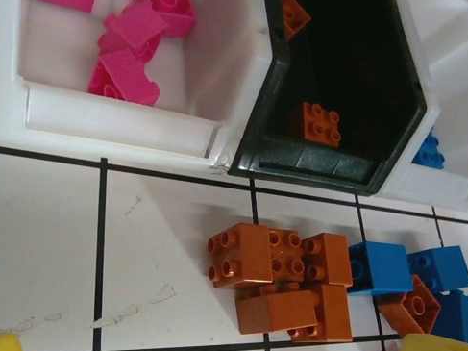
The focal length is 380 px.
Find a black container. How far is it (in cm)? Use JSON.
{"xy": [352, 66], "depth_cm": 28.6}
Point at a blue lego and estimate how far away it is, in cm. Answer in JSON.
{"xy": [380, 266], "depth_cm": 24.4}
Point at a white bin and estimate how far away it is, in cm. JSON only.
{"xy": [209, 74], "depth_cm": 22.4}
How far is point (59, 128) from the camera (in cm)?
17.1
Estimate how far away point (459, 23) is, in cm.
33.4
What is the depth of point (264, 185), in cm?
26.3
